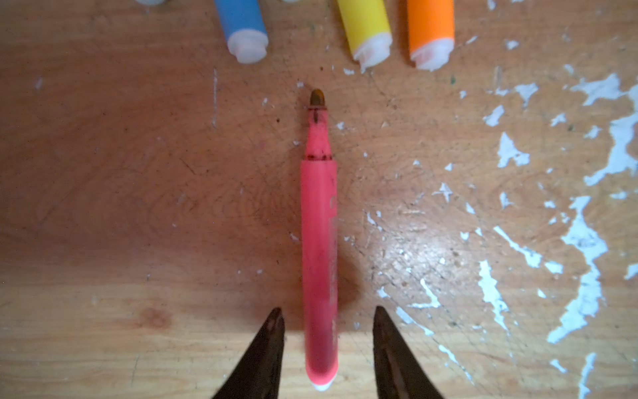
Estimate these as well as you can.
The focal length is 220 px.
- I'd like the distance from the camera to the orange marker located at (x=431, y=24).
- The camera is 8.0 centimetres from the orange marker located at (x=431, y=24).
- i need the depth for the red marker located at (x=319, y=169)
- Approximately 8.7 centimetres.
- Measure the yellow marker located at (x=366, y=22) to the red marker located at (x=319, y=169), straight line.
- Around 5.2 centimetres, point to point.
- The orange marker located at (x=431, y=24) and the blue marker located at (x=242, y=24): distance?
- Looks like 6.7 centimetres.
